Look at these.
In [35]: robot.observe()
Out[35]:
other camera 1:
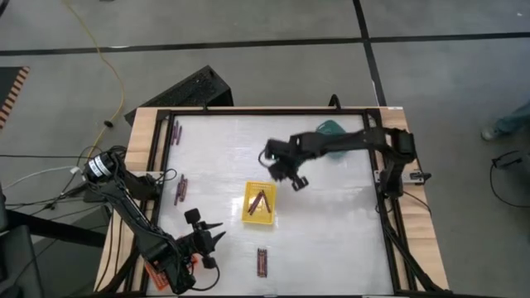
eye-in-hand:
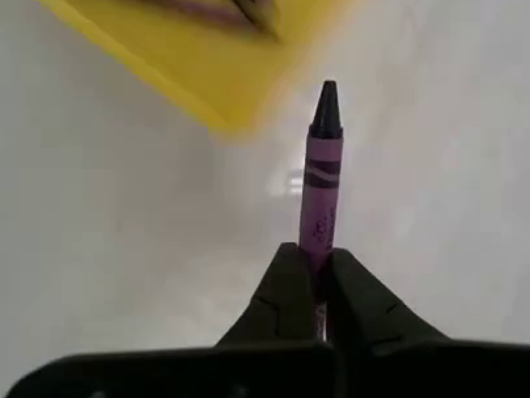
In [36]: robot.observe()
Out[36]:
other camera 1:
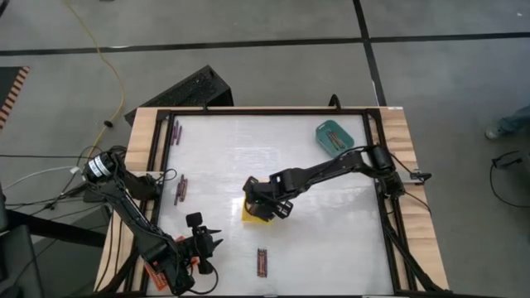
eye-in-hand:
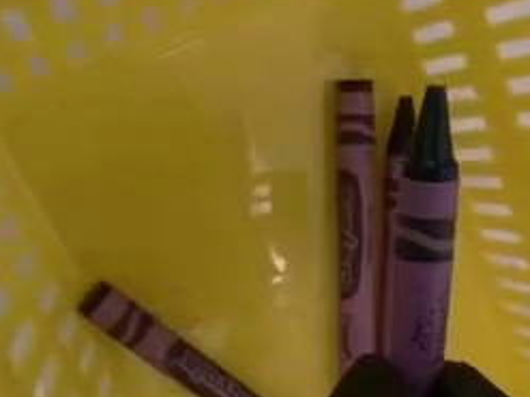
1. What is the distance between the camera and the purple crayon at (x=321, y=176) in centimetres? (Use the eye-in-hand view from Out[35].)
9.8 centimetres
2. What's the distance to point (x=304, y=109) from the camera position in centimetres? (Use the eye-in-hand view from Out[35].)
19.9 centimetres
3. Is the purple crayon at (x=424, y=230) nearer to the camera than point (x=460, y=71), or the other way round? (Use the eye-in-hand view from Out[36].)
The purple crayon at (x=424, y=230)
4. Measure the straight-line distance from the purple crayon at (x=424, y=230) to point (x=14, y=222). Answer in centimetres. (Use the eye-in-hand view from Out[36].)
8.3 centimetres
